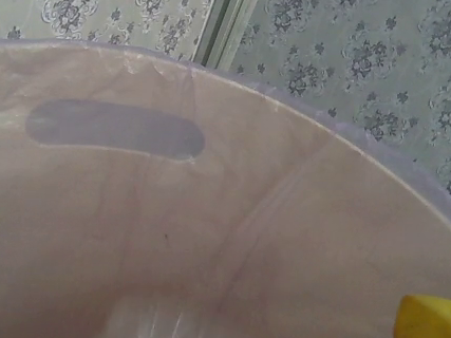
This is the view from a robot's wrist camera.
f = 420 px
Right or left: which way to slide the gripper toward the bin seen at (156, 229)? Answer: left
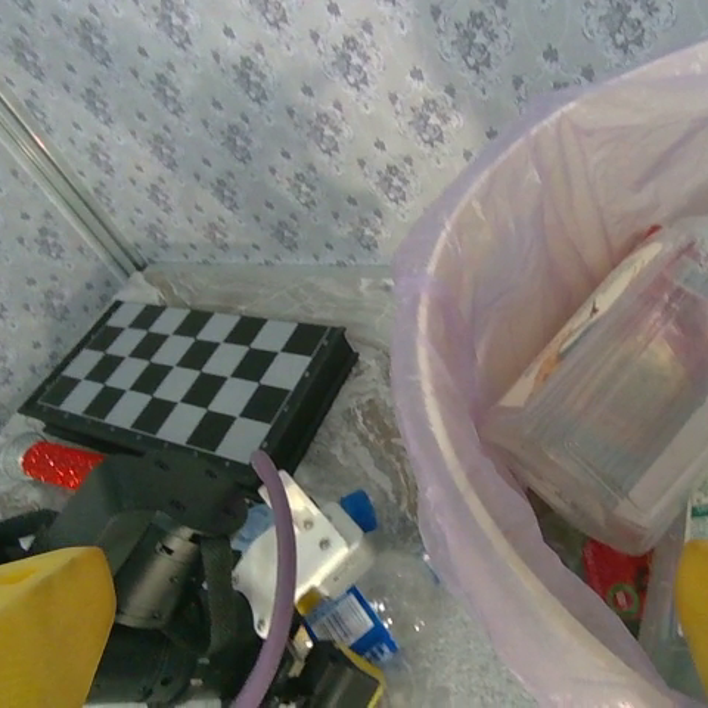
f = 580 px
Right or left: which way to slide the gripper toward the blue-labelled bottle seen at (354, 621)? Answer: left
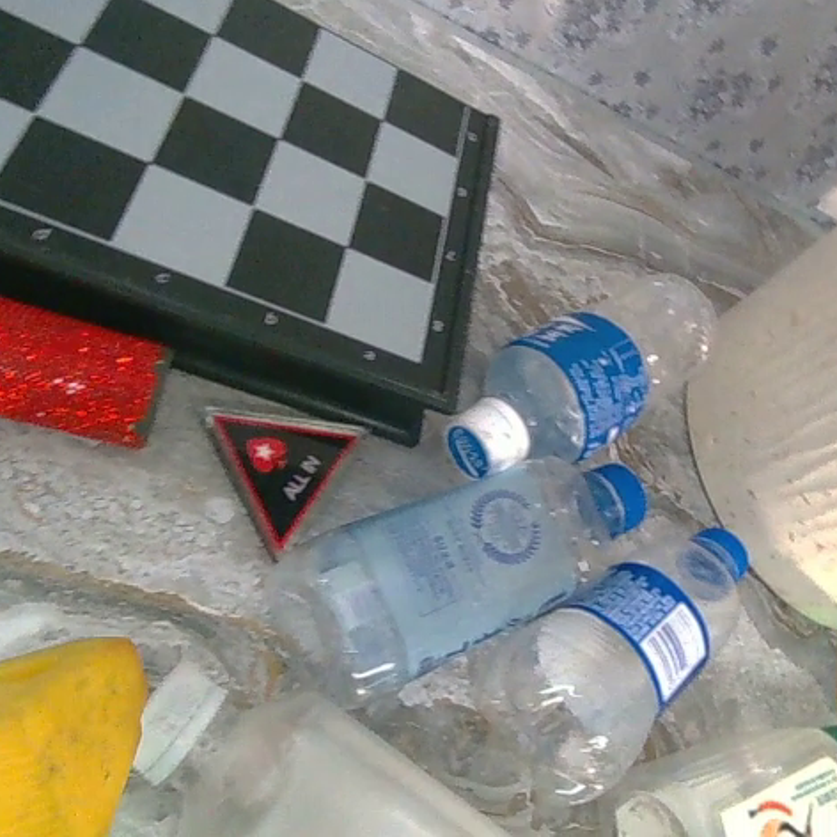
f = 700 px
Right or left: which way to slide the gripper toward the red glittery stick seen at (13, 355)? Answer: left
